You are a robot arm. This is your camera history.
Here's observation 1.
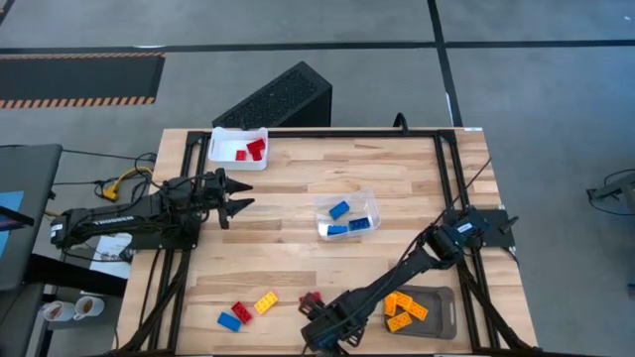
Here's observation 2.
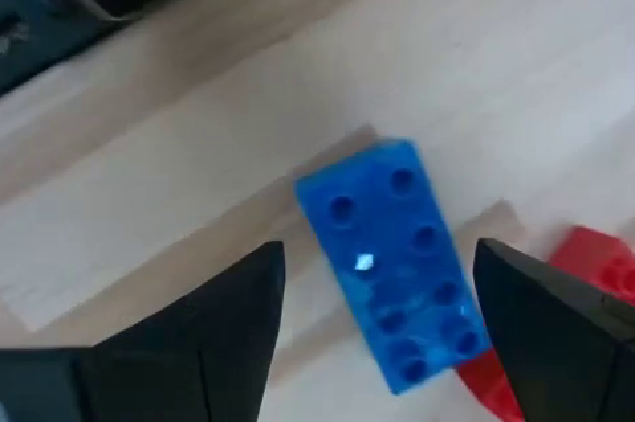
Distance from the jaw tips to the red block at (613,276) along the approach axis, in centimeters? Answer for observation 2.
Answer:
1.0
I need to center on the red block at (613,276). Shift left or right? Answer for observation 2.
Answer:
right
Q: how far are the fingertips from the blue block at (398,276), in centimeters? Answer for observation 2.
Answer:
0.6
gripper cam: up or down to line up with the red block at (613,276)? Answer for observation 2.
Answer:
down
